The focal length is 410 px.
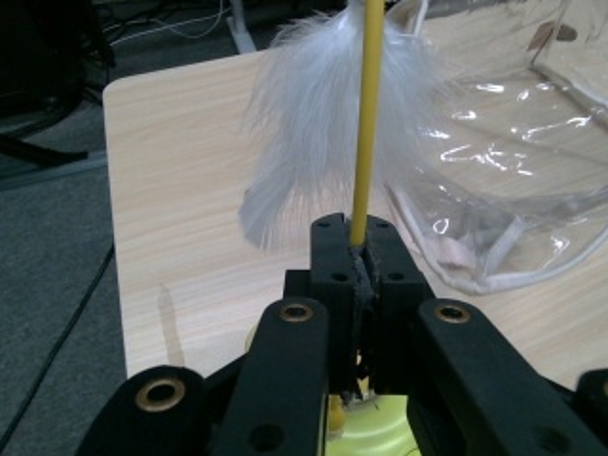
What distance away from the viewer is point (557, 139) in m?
0.391

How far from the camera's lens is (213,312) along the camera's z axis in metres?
0.293

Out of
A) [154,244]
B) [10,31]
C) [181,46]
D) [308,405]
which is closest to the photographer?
[308,405]

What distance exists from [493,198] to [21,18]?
1425mm

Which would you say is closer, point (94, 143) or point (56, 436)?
point (56, 436)

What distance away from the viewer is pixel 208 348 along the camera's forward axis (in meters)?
0.277

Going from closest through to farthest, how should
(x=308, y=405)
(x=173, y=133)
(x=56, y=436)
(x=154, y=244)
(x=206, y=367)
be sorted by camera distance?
1. (x=308, y=405)
2. (x=206, y=367)
3. (x=154, y=244)
4. (x=173, y=133)
5. (x=56, y=436)

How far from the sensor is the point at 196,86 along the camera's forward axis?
17.96 inches

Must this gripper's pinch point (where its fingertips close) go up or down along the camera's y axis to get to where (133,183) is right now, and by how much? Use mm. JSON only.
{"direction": "up", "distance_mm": 47}

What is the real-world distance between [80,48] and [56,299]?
1040mm

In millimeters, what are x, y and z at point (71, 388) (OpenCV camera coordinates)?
(-493, 341, 880)

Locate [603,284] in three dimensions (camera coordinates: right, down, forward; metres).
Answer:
(0.222, 0.042, 0.299)

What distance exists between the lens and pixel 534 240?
1.057ft

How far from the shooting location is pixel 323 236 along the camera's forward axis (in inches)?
4.27

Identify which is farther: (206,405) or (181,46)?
(181,46)

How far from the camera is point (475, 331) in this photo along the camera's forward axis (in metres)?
0.068

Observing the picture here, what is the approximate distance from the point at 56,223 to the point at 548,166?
1.197m

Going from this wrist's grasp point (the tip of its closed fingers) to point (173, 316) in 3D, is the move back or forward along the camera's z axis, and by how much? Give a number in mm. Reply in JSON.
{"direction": "forward", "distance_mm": 179}

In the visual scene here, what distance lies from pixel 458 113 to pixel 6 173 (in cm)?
135.7

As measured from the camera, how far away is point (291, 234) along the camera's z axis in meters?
0.331

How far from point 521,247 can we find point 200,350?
25.3cm

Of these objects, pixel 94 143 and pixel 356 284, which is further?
pixel 94 143

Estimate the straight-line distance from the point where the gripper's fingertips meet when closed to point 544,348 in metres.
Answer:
0.229

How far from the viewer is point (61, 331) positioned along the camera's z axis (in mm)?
958

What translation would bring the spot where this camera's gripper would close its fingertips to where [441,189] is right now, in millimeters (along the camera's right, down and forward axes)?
(105, -41, 236)

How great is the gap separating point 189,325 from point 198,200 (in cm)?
11.5

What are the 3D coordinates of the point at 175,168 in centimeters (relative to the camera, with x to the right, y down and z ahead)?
(-11.7, -5.5, 37.9)
